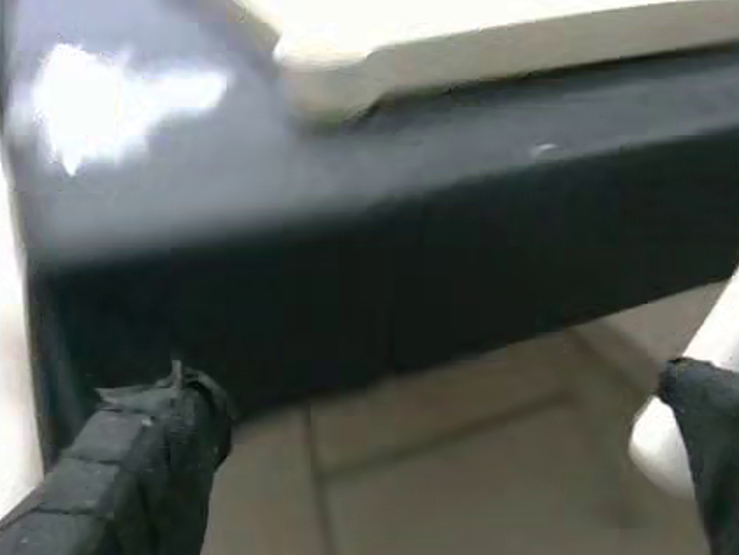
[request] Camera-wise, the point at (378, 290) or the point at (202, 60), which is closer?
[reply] point at (378, 290)
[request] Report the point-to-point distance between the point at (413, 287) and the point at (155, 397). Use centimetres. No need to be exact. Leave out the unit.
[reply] 26
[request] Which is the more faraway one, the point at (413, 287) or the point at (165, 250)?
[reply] point at (413, 287)
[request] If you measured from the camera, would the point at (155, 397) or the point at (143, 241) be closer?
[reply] point at (155, 397)
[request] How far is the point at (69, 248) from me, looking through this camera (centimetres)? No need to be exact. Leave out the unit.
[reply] 29
